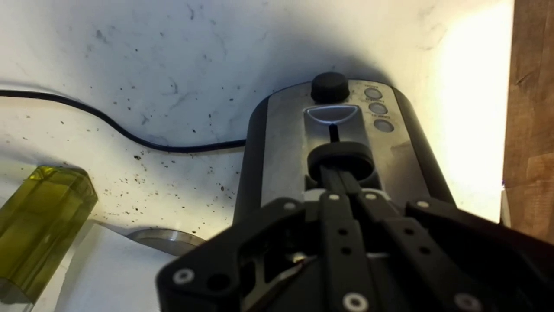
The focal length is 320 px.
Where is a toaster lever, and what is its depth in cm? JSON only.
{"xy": [342, 147], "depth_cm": 18.1}
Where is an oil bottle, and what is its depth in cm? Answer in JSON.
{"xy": [47, 225], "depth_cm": 31.9}
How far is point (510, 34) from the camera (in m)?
0.25
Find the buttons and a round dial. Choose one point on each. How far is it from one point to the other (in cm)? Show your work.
Buttons: pixel (378, 108), depth: about 23.1 cm
Round dial: pixel (330, 86), depth: about 23.2 cm
Offset in the image plane: about 3.8 cm
Depth offset = 23.2 - 23.1 = 0.1 cm
Total distance = sqrt(offset in the image plane^2 + depth offset^2) = sqrt(3.8^2 + 0.1^2) = 3.8 cm
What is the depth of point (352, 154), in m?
0.18
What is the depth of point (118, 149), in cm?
34.6
